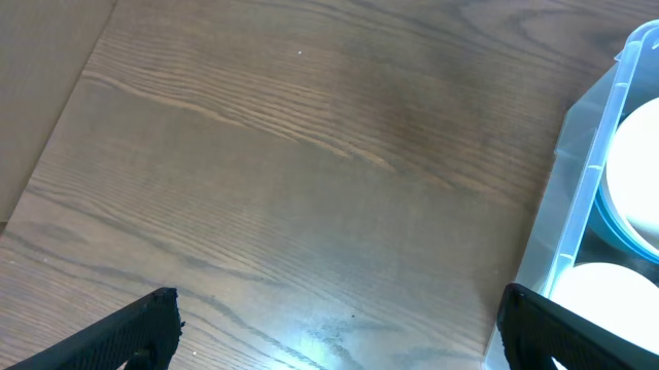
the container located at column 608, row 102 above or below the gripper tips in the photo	above
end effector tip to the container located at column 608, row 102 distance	30.6 centimeters
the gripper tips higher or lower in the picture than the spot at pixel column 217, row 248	lower
